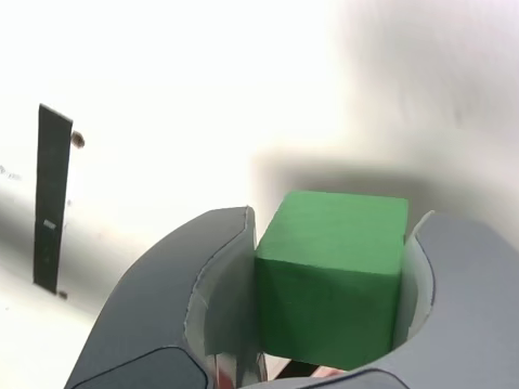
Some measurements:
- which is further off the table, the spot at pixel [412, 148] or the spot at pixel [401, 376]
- The spot at pixel [401, 376]
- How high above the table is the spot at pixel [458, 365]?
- 0.133 m
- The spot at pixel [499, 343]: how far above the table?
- 0.127 m
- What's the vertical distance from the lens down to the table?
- 0.179 m
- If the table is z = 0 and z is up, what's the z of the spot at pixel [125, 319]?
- 0.131 m
